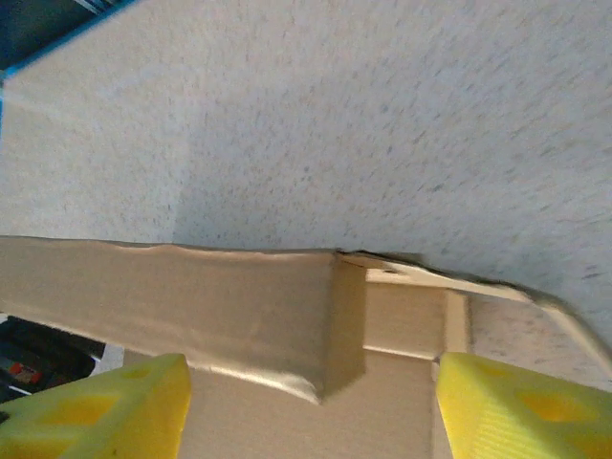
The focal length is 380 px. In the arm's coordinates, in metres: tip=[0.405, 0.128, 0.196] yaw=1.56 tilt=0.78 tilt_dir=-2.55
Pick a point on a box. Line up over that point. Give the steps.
Box: pixel (340, 330)
Spot straight below the gripper: (446, 321)
Gap right in the image ≈ -0.008 m
Gap up in the image ≈ 0.007 m, ignoring height (the point only appears below the landing spot because of the viewpoint)
Image right, in the arm's axes = (cos(yaw), sin(yaw)) = (cos(1.56), sin(1.56)) = (0.011, 1.000)
Image up, in the arm's axes = (-sin(yaw), cos(yaw)) = (-1.000, 0.011)
Move = gap right × image right + gap up × image up = -0.008 × (0.011, 1.000) + 0.007 × (-1.000, 0.011) = (-0.007, -0.008) m
New position = tip + move = (0.405, 0.128) + (-0.007, -0.008) = (0.398, 0.120) m
Length of the move = √((-0.007)² + (-0.008)²) = 0.011 m
Lined up already (within 0.02 m)? 0.011 < 0.02, so yes
